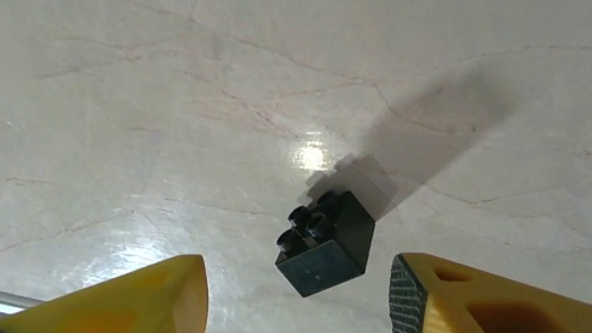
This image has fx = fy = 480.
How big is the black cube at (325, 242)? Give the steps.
True size ≈ 4.4 cm
Endpoints: (278, 267), (372, 219)
Size in the image = √((372 - 278)² + (267 - 219)²) = 106 px
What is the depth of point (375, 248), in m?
0.212
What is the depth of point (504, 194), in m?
0.184
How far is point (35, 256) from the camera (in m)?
0.288
